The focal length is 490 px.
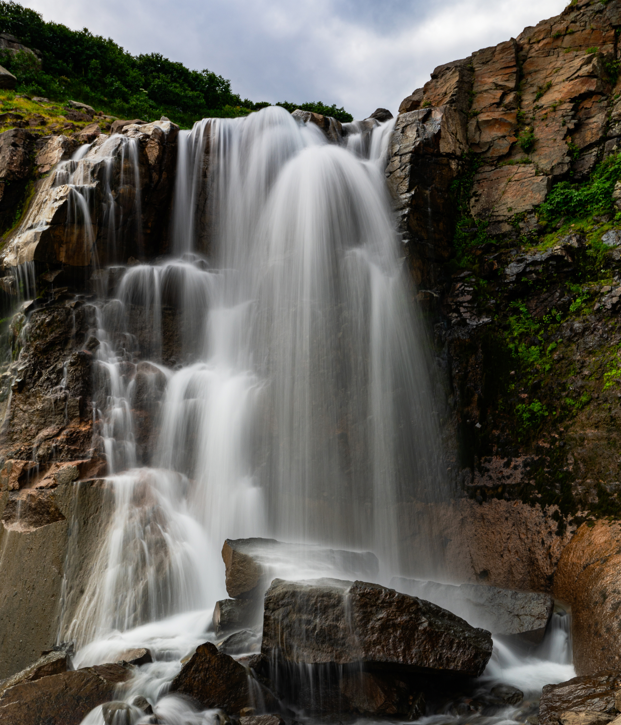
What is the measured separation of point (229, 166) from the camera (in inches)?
543

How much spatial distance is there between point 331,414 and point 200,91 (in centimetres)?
2575

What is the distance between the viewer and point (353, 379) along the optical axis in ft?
34.6

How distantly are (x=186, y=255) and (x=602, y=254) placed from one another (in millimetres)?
10023

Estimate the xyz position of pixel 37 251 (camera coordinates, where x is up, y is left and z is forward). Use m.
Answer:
(2.46, 6.07, 10.82)

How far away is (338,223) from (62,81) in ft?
69.7

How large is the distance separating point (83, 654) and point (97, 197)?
31.7 ft

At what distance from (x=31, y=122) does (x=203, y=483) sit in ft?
50.3

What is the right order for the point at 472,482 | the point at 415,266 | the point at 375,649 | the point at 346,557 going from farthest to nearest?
1. the point at 415,266
2. the point at 472,482
3. the point at 346,557
4. the point at 375,649

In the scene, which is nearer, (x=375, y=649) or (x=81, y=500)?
(x=375, y=649)

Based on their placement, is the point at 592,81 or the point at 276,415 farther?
the point at 592,81

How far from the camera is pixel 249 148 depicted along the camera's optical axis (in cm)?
1394

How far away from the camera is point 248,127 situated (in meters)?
14.1

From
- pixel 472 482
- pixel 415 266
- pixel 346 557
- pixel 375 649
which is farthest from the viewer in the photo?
pixel 415 266

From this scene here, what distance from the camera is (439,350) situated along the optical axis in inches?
437

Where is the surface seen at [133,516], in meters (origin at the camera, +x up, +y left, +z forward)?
(-2.71, 3.10, 8.51)

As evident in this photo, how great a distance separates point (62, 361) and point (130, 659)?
20.7 feet

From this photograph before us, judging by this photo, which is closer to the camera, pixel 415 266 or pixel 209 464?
pixel 209 464

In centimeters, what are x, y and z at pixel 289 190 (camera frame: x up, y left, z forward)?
(459, 57, 1299)

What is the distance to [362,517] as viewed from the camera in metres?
9.73

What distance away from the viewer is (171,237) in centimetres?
1331

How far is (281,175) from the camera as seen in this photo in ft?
44.0

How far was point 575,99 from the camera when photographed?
502 inches
